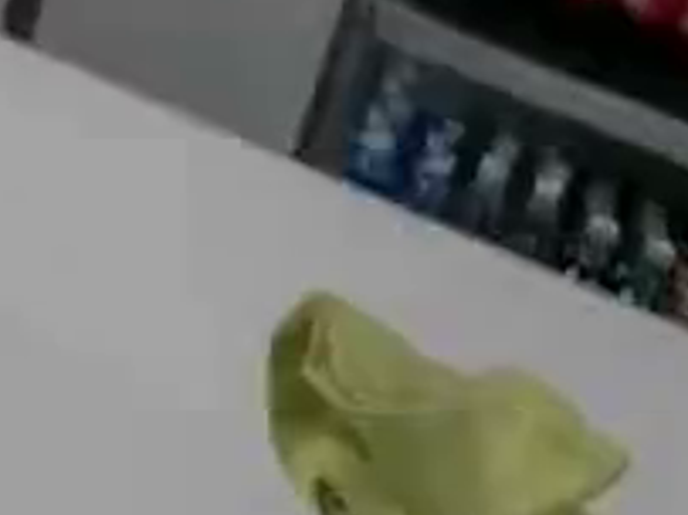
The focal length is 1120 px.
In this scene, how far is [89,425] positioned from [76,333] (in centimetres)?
5.6

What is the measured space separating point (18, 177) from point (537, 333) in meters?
0.267

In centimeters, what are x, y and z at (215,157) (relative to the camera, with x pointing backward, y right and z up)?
(-62.7, -7.2, 5.5)

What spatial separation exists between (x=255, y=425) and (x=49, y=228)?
147 millimetres

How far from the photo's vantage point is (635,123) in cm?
126.6

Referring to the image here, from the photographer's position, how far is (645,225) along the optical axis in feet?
4.583

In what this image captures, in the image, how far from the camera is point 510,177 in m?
1.413

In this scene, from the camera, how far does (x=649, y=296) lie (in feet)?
4.475

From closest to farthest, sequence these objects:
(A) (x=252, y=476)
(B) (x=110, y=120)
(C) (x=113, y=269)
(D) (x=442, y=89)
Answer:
(A) (x=252, y=476), (C) (x=113, y=269), (B) (x=110, y=120), (D) (x=442, y=89)

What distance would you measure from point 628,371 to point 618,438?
0.220 feet

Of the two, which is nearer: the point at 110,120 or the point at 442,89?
the point at 110,120

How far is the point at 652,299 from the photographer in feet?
4.490

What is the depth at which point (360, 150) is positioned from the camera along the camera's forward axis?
54.28 inches

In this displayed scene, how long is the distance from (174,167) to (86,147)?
0.047 m

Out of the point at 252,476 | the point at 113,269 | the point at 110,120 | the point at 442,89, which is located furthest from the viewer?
the point at 442,89

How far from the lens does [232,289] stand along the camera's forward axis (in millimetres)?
511

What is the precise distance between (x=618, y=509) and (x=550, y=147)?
107.7cm

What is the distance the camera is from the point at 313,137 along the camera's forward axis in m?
1.272

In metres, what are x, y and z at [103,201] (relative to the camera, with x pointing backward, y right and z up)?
(-0.544, -0.116, 0.027)

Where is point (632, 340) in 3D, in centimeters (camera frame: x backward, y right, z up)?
(-59.8, 15.4, -4.5)

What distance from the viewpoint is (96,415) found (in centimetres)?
40.3

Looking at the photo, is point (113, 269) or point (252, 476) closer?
point (252, 476)

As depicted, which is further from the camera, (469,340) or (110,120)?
(110,120)
